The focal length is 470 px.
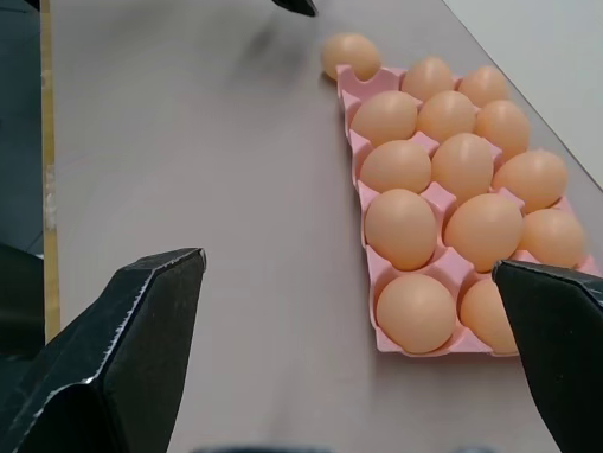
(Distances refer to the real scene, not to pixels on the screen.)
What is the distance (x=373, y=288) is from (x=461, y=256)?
55 millimetres

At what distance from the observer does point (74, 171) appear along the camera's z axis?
0.296 m

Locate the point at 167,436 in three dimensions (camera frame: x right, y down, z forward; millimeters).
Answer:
(-22, 35, 76)

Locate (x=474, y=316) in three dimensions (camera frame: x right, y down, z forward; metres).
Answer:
(0.086, 0.044, 0.226)

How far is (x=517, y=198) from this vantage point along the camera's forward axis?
0.282 m

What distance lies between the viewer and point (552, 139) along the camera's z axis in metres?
0.386

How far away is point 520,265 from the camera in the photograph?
9.5 centimetres

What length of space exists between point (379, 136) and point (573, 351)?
9.42 inches

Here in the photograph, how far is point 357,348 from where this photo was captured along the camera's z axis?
0.243 meters

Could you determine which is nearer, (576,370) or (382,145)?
(576,370)

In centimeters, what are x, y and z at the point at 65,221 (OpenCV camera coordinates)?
(-13.5, -0.3, 27.1)

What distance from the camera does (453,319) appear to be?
0.220 m

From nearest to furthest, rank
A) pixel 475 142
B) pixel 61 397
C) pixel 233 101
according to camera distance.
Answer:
1. pixel 61 397
2. pixel 475 142
3. pixel 233 101

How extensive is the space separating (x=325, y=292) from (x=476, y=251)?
87 mm

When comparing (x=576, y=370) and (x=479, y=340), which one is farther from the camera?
(x=479, y=340)

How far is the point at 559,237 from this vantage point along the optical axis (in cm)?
25.9

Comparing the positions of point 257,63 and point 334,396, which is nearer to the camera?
point 334,396

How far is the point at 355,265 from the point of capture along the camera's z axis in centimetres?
28.2

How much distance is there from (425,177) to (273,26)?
235 mm

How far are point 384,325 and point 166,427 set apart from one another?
0.159m

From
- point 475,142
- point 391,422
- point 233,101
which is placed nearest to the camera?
point 391,422

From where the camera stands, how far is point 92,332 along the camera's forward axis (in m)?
0.063

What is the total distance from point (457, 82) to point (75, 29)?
31.6cm
